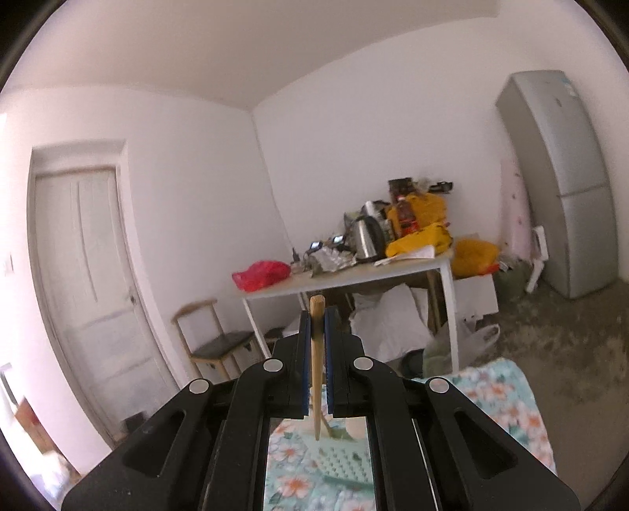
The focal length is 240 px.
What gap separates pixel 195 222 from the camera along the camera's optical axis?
68.08 inches

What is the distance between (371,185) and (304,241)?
91.9 cm

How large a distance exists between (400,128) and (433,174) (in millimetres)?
510

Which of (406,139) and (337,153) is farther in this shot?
(337,153)

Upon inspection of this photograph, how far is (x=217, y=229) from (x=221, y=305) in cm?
63.4

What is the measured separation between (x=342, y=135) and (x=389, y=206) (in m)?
0.887

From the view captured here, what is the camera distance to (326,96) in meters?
2.084

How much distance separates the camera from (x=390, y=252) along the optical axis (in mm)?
925

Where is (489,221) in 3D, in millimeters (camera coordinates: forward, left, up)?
(1667, -1417, 316)

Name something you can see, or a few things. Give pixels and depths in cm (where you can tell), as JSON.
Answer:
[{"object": "basket", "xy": [346, 464], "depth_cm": 26.2}, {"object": "wooden chopstick", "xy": [315, 362]}, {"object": "door", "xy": [87, 283]}]

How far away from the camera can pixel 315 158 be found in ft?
7.503

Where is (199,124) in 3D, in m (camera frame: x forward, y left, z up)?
(1.867, 1.178, 1.300)

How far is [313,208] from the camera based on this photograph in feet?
7.899

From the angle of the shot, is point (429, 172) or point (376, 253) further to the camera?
point (429, 172)

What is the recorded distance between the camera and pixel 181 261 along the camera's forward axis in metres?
1.556

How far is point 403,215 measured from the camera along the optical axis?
1.281 meters

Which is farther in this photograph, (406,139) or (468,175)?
(406,139)

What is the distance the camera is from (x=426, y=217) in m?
1.475
